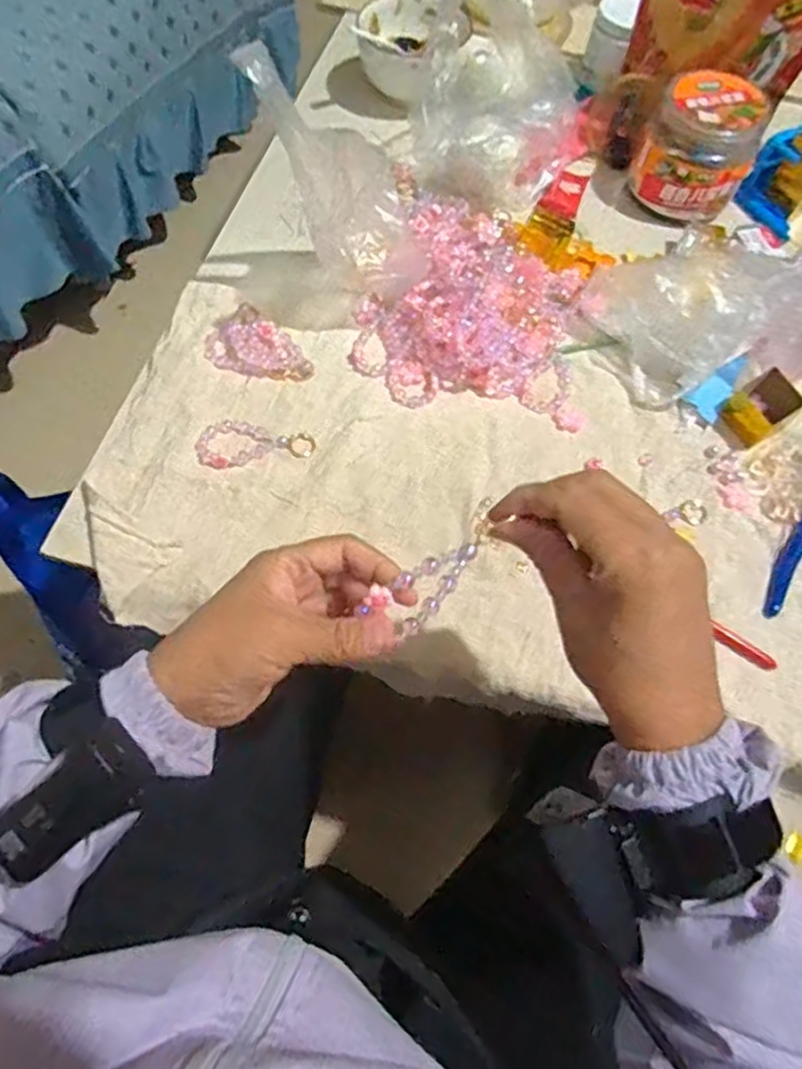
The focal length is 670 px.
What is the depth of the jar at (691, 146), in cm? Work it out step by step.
Opposite edges: (731, 74), (668, 220)
Actual size: about 16.0 cm
Size in the image = sqrt((731 - 668)^2 + (220 - 74)^2) = 159 px
Distance = focal length * actual size / size in the image = 670 * 16.0 / 159 = 67.4 cm
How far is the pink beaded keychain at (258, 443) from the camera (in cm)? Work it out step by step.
Opposite edges: (195, 456), (314, 439)
Actual size: about 10.0 cm
Size in the image = sqrt((314 - 195)^2 + (456 - 439)^2) = 120 px
Distance = focal length * actual size / size in the image = 670 * 10.0 / 120 = 55.8 cm
